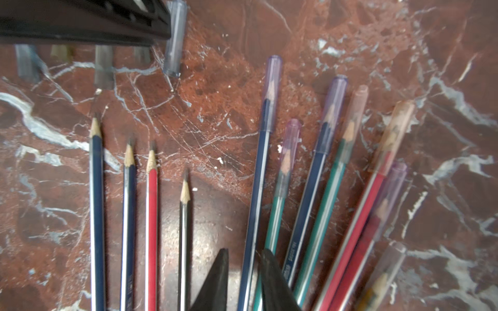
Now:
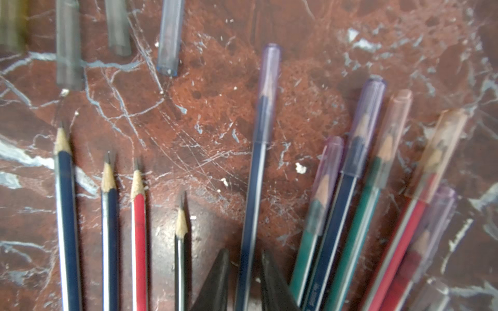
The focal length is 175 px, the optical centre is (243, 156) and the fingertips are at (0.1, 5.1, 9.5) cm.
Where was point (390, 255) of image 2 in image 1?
[355, 221]
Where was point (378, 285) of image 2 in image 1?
[345, 246]
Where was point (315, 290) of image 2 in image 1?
[293, 248]
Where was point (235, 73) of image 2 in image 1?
[229, 75]
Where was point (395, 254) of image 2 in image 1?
[359, 219]
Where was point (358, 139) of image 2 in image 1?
[326, 124]
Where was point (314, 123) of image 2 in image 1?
[292, 113]
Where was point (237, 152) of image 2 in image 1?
[231, 136]
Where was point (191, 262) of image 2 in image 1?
[192, 225]
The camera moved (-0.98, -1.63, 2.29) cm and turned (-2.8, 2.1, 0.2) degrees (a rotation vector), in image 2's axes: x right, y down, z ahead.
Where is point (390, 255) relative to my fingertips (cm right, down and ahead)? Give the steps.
Match in image 1: (355, 221)
Lens distortion: small
With the camera's turn undone = (355, 221) rotated by (2.8, -2.1, -0.2) degrees = (345, 210)
Disparity in x = 345 − 390 = -45 px
Pixels from centre = 345 − 243 = 102 px
Depth = (focal length × move right − pixels from centre × move ahead) ÷ disparity = (175 × (-0.98) − 102 × 2.29) ÷ (-45) = (-171.5 − 233.58) ÷ (-45) = -405.08 ÷ (-45) = 9.0 cm
Right of the camera ≈ 7.6 cm
Down from the camera ≈ 4.8 cm
From the fingertips = (right, down, depth) − fingertips = (7.6, 4.8, 9.0) − (0.1, 5.1, 9.5) = (7.5, -0.3, -0.5) cm
Between the fingers? no
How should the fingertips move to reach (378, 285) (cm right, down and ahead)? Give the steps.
Match in image 1: (345, 246)
Lens distortion: small
With the camera's turn undone = (345, 246) rotated by (2.8, -2.1, -0.2) degrees = (335, 233)
Disparity in y = 233 − 285 = -52 px
Pixels from centre = 233 − 156 = 77 px
Depth = (focal length × move down − pixels from centre × move ahead) ÷ disparity = (175 × (-1.63) − 77 × 2.29) ÷ (-52) = (-285.25 − 176.33) ÷ (-52) = -461.58 ÷ (-52) = 8.9 cm
Right of the camera ≈ 6.9 cm
Down from the camera ≈ 6.1 cm
From the fingertips = (right, down, depth) − fingertips = (6.9, 6.1, 8.9) − (0.1, 5.1, 9.5) = (6.8, 1.0, -0.6) cm
Between the fingers? no
